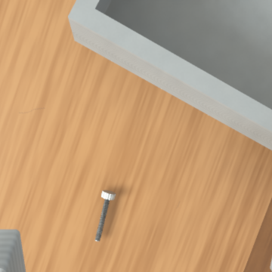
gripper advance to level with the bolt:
3 inches
